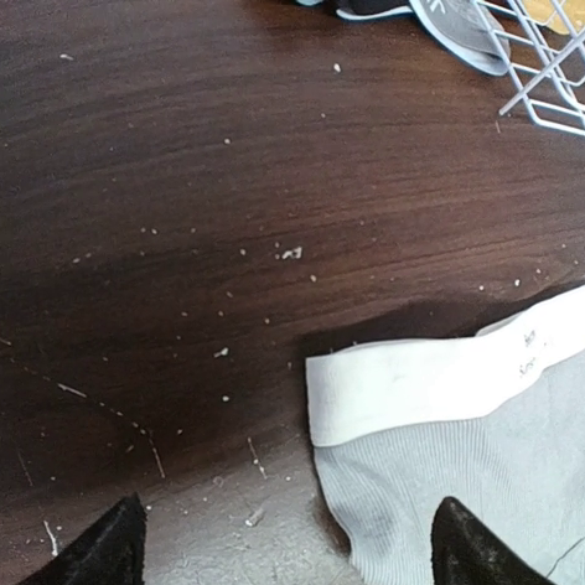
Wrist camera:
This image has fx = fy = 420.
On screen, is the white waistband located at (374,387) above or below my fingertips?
Above.
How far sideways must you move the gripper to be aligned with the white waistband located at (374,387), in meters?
Right 0.036 m.
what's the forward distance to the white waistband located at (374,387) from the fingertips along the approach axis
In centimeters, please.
7.8 cm.
